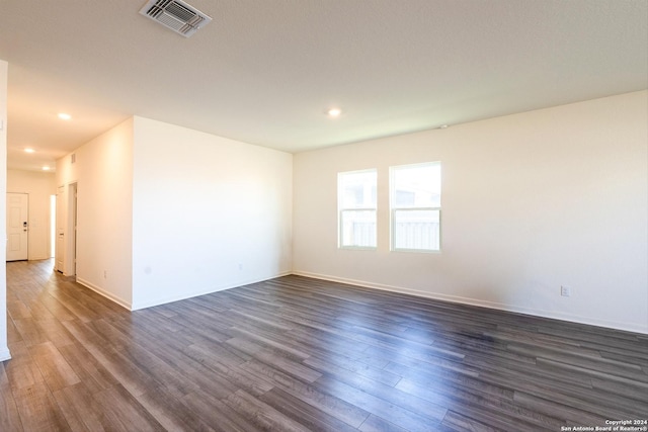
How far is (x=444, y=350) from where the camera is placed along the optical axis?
2.77 meters

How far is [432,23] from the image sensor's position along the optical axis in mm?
2078

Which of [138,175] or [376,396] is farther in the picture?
[138,175]

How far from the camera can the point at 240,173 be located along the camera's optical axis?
5395 millimetres

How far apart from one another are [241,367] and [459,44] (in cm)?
329

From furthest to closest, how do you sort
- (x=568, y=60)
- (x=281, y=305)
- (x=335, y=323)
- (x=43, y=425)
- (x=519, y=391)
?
(x=281, y=305) → (x=335, y=323) → (x=568, y=60) → (x=519, y=391) → (x=43, y=425)

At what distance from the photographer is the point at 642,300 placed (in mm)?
3209

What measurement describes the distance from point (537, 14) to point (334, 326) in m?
3.38

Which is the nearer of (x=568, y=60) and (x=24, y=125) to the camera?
(x=568, y=60)

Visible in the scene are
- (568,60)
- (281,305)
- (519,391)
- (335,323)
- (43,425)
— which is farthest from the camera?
(281,305)

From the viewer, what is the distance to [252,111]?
12.5 feet

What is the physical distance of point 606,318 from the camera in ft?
11.1

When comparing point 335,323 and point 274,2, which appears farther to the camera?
point 335,323

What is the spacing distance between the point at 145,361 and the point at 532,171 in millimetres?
4976

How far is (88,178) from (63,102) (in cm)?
221

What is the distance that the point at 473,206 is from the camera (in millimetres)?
4258

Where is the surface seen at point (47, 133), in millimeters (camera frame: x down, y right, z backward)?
(-1386, -4624, -4727)

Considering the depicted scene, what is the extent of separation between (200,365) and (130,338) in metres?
1.13

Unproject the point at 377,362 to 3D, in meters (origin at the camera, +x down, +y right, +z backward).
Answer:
(1.32, 0.48, -2.55)

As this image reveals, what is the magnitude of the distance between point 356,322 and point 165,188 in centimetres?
338

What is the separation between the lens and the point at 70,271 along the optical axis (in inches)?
242

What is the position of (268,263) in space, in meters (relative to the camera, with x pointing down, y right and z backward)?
(1.00, -1.16, -5.95)

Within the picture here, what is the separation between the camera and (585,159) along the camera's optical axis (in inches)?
138
